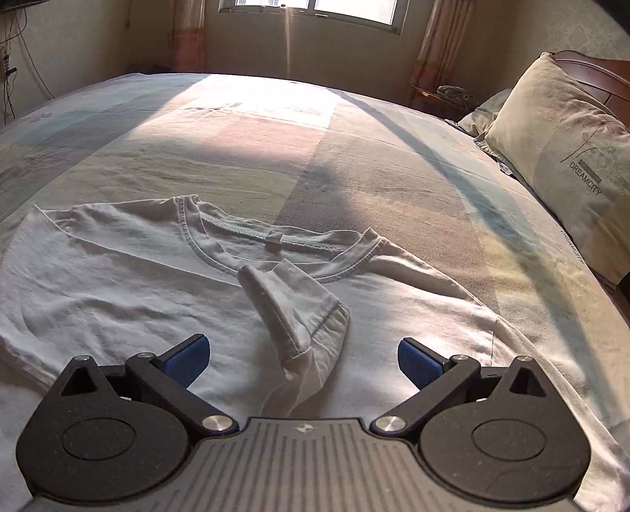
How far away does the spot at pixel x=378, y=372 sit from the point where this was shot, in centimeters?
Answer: 18.0 centimeters
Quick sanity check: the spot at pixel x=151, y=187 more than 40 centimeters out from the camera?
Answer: no
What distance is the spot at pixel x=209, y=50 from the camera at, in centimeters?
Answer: 176.4 centimeters
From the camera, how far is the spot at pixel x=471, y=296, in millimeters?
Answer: 247 millimeters
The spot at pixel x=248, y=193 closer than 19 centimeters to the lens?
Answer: no
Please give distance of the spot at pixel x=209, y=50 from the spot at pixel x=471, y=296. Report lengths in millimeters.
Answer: 2513 millimeters
